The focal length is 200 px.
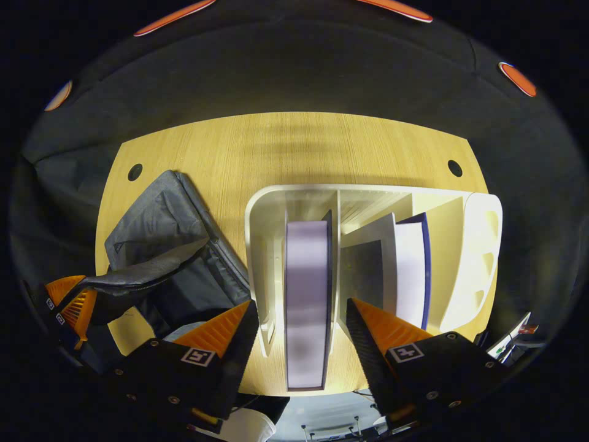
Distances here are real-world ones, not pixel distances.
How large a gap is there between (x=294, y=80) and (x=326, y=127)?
0.526 feet

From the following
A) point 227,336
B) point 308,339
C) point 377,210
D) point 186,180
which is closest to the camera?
point 227,336

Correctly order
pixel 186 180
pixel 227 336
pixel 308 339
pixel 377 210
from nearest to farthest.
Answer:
pixel 227 336
pixel 308 339
pixel 377 210
pixel 186 180

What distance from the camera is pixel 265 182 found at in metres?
0.39

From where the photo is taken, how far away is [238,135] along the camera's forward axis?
16.51 inches

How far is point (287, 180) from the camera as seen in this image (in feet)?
1.27

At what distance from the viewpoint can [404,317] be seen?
4.27 inches

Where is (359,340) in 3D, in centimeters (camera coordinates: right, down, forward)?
(4.2, 8.6, 9.8)

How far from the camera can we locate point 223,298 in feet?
1.02

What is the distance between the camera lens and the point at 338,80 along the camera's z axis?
0.29m

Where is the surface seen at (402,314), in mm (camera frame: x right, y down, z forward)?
(77, 75, 109)

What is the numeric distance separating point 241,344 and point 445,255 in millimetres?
266

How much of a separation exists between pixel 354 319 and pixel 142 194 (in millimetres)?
462

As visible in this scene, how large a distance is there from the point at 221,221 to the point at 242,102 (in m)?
0.33

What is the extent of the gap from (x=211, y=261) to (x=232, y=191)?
0.17 meters

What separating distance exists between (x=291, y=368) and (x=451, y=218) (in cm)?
26.3

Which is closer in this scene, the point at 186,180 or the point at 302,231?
the point at 302,231

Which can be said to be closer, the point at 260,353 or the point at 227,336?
the point at 227,336

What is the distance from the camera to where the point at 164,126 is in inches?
16.52

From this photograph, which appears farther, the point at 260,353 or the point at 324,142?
the point at 324,142

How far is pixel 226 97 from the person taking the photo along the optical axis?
35.5cm

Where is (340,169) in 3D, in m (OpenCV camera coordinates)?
(0.095, -0.123, 0.390)

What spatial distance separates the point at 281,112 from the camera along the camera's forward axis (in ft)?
1.44
